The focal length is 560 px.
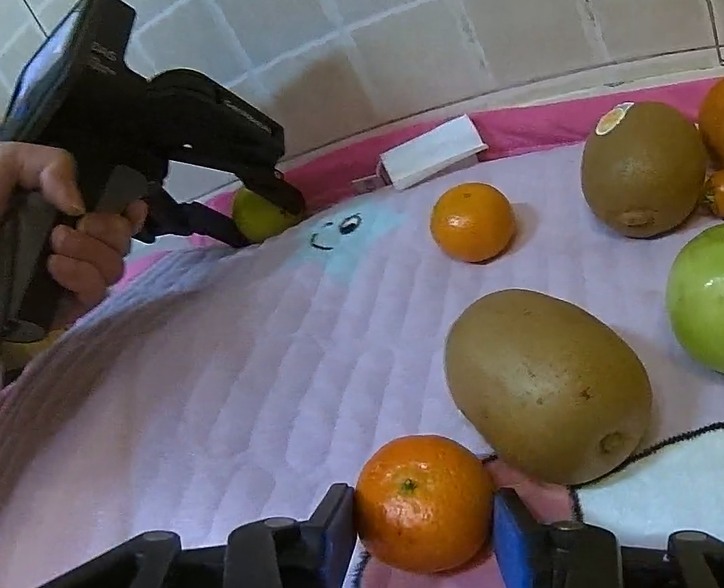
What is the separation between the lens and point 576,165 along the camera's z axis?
29.1 centimetres

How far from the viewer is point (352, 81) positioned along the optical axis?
0.375m

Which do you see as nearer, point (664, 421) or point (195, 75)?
point (664, 421)

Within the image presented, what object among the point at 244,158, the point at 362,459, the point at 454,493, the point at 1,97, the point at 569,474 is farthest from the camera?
the point at 1,97

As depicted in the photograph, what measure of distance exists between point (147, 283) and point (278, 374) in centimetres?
16.3

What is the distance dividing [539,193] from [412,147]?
94 millimetres

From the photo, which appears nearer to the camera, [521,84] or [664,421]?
[664,421]

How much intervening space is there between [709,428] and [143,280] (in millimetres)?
331

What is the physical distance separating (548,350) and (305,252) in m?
0.180

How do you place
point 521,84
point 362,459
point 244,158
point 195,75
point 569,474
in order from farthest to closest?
point 521,84 → point 244,158 → point 195,75 → point 362,459 → point 569,474

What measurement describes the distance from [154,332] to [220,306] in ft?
0.120

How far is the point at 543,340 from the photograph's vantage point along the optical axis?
16.0 centimetres

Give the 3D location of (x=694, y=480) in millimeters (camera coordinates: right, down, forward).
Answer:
(99, 54, 142)

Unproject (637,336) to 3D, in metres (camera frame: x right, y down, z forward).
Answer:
(0.102, 0.014, 0.193)

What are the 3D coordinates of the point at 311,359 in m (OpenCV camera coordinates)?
(-0.022, 0.028, 0.242)

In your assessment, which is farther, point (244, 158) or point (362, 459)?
point (244, 158)

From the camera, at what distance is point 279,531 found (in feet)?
0.325

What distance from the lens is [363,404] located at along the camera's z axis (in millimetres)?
219

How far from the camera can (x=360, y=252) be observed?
0.298m

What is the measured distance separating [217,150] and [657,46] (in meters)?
0.268

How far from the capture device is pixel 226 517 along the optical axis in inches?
7.26

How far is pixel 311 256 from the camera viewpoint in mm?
305

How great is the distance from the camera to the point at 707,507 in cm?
13.3
